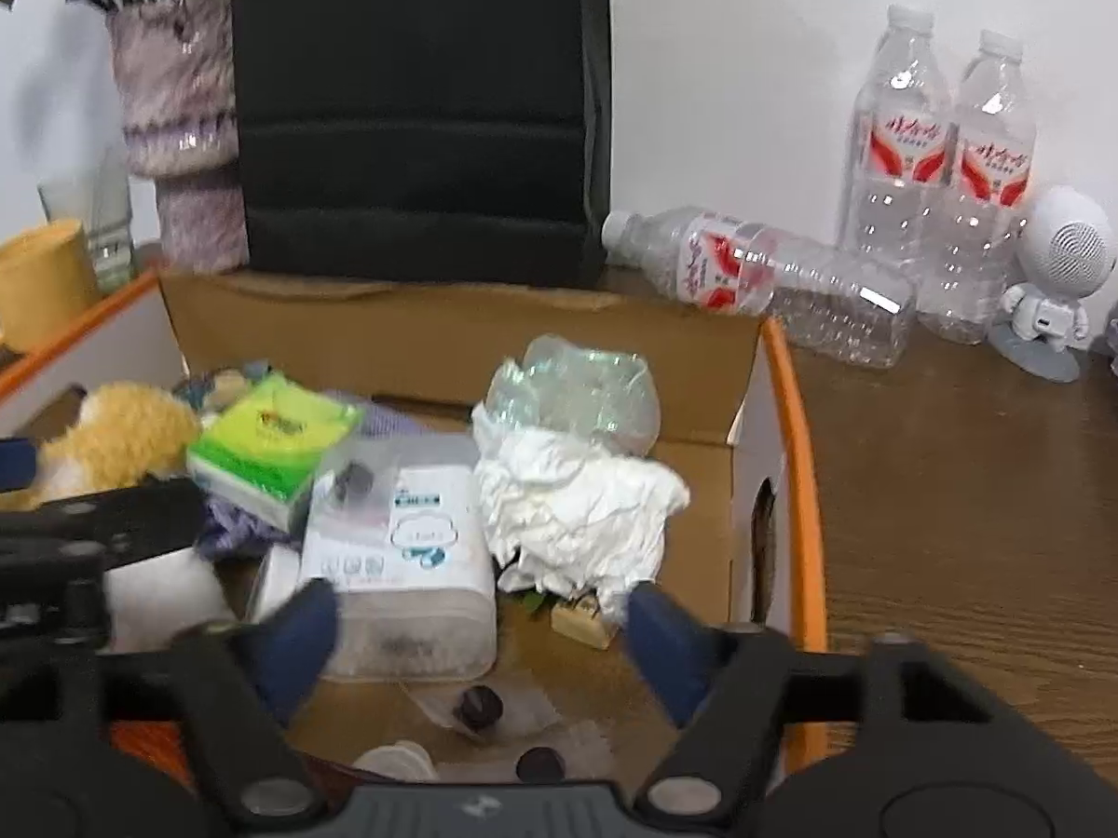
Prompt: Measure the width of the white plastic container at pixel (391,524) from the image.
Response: I'd say 6.1 centimetres.

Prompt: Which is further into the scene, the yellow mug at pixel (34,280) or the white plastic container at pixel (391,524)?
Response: the yellow mug

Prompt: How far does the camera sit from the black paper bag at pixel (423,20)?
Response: 37.5 centimetres.

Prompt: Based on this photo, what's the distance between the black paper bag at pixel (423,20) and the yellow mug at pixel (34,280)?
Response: It's about 33.6 centimetres.

